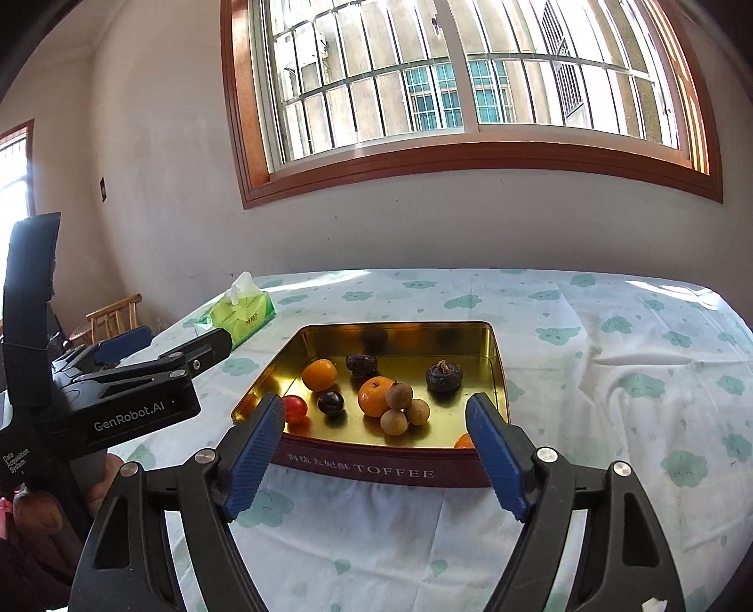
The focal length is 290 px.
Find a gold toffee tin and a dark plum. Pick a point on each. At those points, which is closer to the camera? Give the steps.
Gold toffee tin: pixel (358, 466), depth ≈ 19.9 cm
Dark plum: pixel (331, 403), depth ≈ 27.6 cm
Depths: 19.9 < 27.6
Closer: gold toffee tin
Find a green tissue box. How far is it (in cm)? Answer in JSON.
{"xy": [240, 316], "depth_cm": 45.5}
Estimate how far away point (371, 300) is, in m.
0.532
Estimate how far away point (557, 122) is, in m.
0.579
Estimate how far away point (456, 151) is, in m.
0.573
